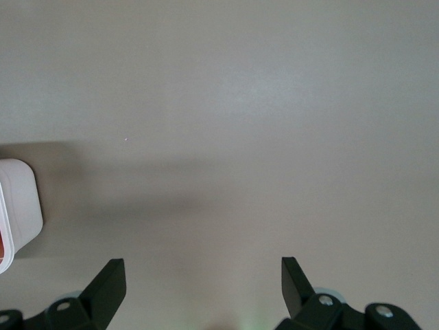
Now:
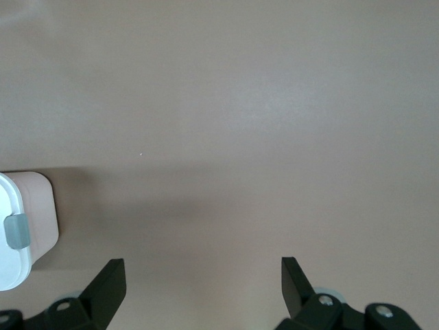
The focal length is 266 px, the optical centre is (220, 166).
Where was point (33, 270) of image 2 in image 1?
[16, 258]
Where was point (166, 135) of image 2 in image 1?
[151, 119]
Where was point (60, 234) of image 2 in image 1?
[44, 222]
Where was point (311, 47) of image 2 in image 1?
[297, 28]
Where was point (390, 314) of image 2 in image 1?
on the gripper
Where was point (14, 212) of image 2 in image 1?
out of view
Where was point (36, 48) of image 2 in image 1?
[10, 27]
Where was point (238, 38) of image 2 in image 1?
[223, 19]
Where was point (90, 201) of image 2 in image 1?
[75, 187]
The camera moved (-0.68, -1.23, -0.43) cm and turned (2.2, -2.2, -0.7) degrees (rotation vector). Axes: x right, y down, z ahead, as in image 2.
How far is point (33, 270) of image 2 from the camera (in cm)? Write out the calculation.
Match in image 1: (16, 258)
Lens distortion: small
Without the rotation = (16, 258) rotated by (-2.2, 2.2, 0.7) degrees = (28, 264)
Disparity in y = 264 - 270 = -6 px, too small to triangulate
Depth: about 67.7 cm
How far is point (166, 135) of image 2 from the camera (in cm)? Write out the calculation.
Match in image 1: (151, 119)
Lens distortion: small
Without the rotation = (151, 119) rotated by (-2.2, 2.2, 0.7) degrees = (163, 129)
Disparity in y = 129 - 135 = -6 px, too small to triangulate
Depth: about 61.7 cm
